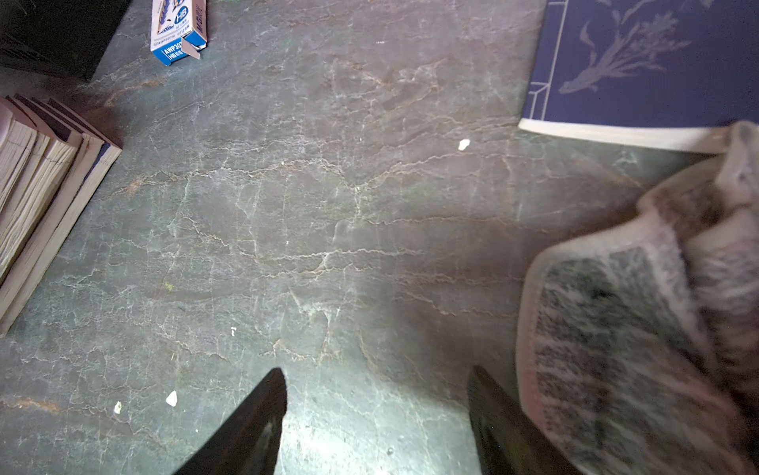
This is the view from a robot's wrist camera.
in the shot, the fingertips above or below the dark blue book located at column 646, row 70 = below
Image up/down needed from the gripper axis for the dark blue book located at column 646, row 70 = up
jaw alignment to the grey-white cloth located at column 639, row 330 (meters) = right by 0.107, up by 0.007
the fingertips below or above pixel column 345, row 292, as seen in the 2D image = below
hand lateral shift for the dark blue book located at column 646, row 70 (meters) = right by 0.130
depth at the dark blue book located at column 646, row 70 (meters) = 0.128
